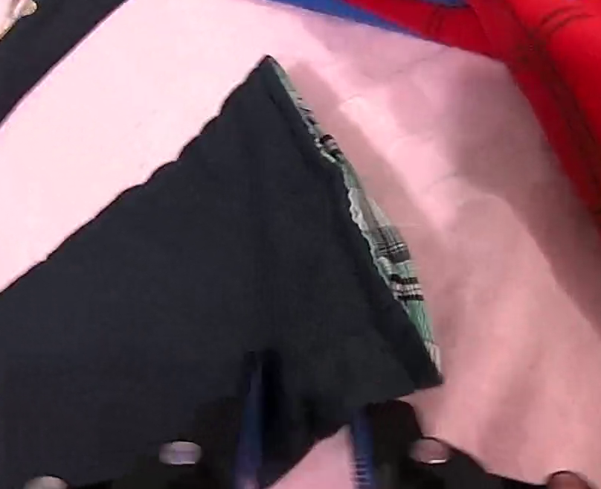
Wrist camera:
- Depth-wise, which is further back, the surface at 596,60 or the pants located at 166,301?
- the pants located at 166,301
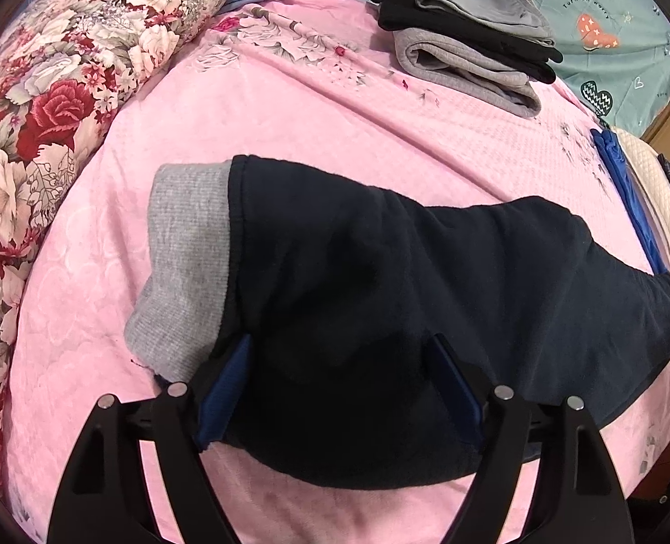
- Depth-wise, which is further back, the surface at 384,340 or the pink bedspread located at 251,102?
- the pink bedspread located at 251,102
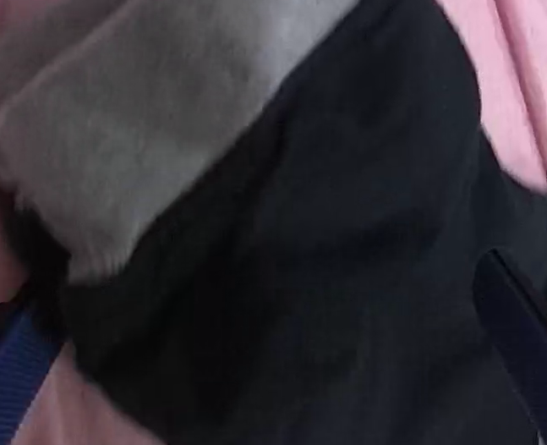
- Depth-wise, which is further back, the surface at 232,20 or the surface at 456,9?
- the surface at 456,9
